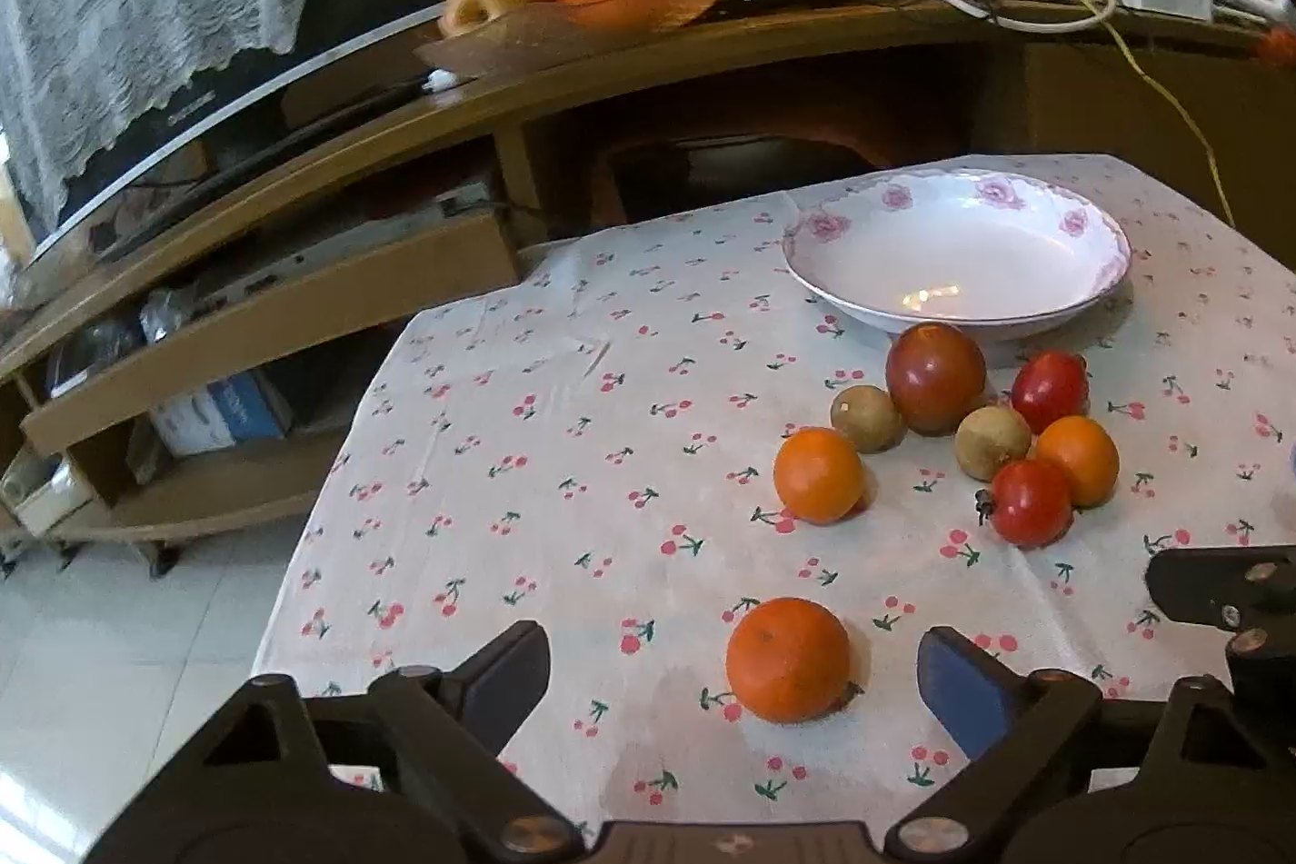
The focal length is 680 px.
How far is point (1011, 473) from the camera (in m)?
0.209
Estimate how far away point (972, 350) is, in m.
0.248
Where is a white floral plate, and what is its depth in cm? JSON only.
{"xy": [987, 253], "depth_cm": 34.6}
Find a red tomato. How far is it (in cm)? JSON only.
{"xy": [1027, 499], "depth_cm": 20.4}
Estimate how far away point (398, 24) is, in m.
0.490
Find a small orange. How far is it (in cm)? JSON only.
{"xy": [790, 663], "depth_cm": 17.4}
